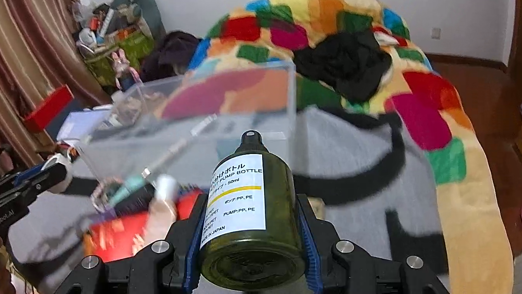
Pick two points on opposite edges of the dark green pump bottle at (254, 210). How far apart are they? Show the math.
Physical size: about 3.6 cm
Edge pixels: (205, 215), (295, 206)
Size in the image = sqrt((295 - 205)^2 + (215 - 206)^2) = 90 px
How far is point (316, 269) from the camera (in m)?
0.068
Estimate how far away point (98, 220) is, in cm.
19.8
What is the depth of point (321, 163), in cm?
24.6
